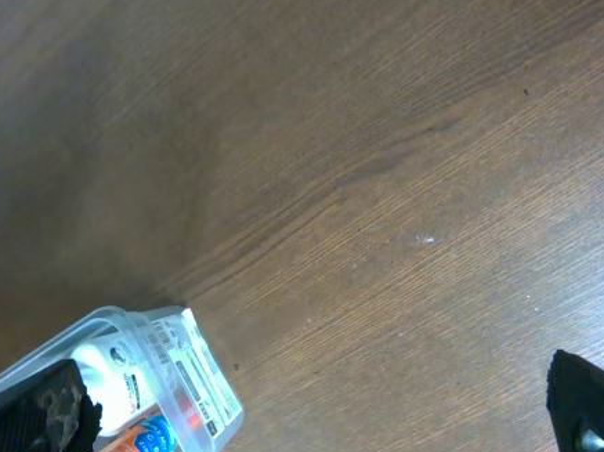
To bring the tool in line with the white bottle, nudge it left.
In the pointing direction, the distance still to close between the jaws and the white bottle is 148 mm.
